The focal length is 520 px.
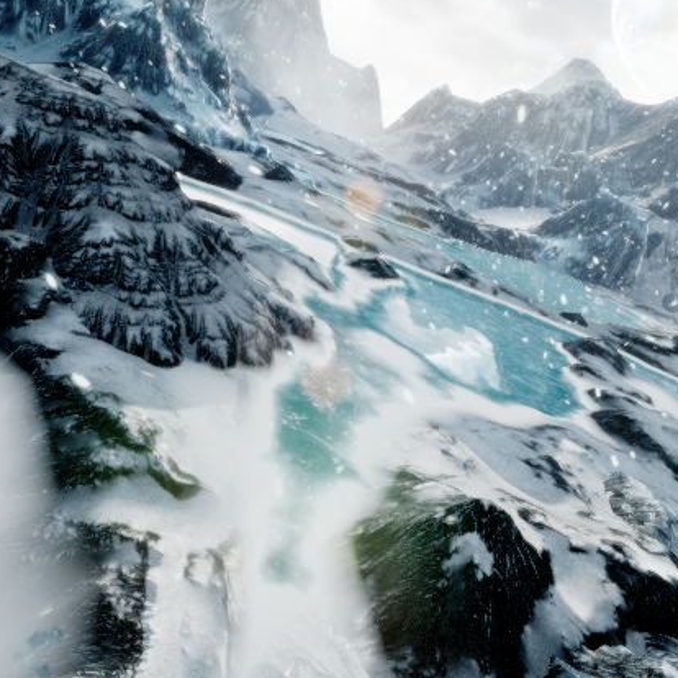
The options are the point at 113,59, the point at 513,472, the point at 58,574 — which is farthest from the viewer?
the point at 113,59

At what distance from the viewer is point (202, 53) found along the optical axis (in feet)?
61.7

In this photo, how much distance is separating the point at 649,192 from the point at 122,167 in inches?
2082

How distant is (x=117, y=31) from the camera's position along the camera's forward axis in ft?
47.8

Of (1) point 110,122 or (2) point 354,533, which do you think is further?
(1) point 110,122

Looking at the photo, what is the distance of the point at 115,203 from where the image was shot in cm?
434

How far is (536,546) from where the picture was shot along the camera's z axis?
10.1 ft

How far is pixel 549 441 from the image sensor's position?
5.17 metres

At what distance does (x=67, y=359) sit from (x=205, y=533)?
1413mm

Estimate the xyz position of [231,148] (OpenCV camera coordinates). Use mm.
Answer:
(-3364, -6060, 15913)

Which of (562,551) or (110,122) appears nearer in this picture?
(562,551)

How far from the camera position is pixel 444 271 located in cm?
1242

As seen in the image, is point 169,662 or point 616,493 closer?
point 169,662

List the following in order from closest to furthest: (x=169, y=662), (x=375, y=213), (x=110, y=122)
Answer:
(x=169, y=662)
(x=110, y=122)
(x=375, y=213)

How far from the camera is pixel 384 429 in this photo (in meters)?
4.49

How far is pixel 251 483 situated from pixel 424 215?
22229mm

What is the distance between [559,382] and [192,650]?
24.8 feet

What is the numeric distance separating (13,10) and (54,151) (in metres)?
14.3

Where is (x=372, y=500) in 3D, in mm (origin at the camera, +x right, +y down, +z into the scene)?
(217, 996, 3475)

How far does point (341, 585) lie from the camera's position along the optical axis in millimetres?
2801

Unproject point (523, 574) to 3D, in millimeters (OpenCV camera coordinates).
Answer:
(920, 1144, 2754)

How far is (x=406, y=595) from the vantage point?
2.60 meters

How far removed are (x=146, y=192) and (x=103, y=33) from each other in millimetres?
13574
